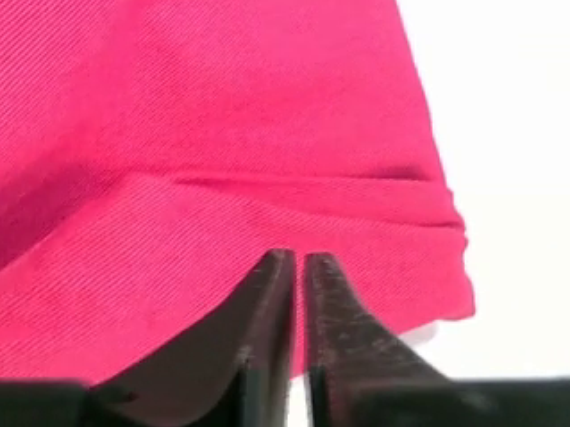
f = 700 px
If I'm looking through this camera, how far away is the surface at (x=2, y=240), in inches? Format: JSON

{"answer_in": 8.5}

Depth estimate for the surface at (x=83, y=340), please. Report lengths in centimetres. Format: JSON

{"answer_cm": 19.7}

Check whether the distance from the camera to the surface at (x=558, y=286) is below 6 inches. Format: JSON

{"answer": false}

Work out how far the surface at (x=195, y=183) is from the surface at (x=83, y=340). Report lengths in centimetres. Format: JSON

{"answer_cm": 6.4}

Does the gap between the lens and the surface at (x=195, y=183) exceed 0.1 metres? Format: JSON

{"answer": true}

